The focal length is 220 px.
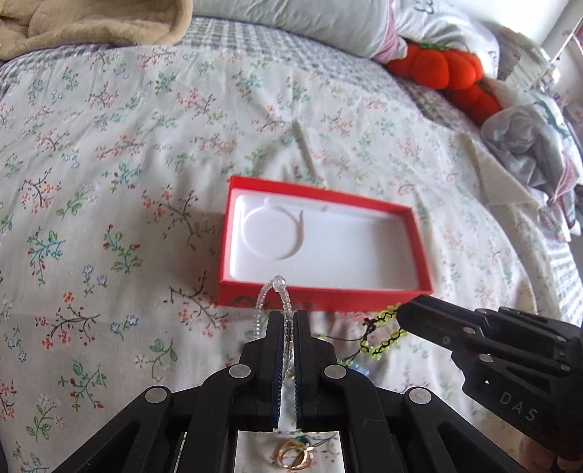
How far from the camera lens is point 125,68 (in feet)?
0.95

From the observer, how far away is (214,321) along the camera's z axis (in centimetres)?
20.5

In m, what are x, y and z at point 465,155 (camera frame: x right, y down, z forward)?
(0.390, -0.203, 0.494)

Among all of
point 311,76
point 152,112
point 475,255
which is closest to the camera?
point 152,112

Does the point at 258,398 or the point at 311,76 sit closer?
the point at 258,398

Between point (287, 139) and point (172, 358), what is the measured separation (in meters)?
0.30

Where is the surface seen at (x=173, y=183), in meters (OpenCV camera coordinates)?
(-0.120, -0.062, 0.249)

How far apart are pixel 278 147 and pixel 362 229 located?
0.536ft

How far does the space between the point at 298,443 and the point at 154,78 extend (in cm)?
48.2

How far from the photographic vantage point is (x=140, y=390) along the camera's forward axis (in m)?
0.15

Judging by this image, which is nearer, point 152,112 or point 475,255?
point 152,112

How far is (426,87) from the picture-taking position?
0.66m

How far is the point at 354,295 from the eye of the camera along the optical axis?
0.20m

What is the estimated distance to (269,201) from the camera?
230mm

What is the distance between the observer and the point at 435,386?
0.741ft

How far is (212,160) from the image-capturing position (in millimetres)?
283

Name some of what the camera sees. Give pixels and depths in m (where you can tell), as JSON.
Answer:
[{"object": "green bead bracelet", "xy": [383, 328]}, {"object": "clear bead bracelet", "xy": [272, 291]}, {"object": "flowered bed", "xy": [109, 146], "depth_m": 0.246}]

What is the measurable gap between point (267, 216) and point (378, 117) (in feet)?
1.12
